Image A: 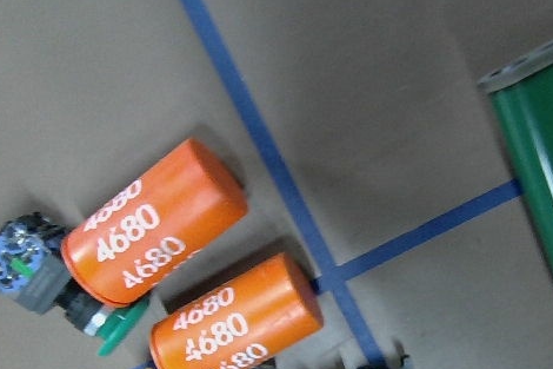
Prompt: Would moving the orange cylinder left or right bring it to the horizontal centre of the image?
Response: right

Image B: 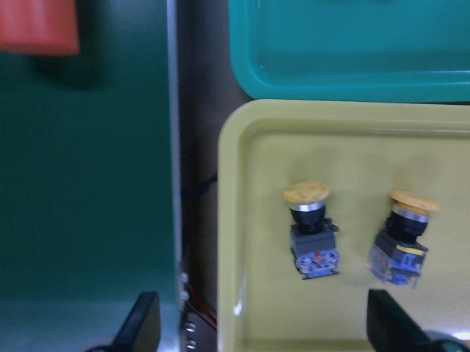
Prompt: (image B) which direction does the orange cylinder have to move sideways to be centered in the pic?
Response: right

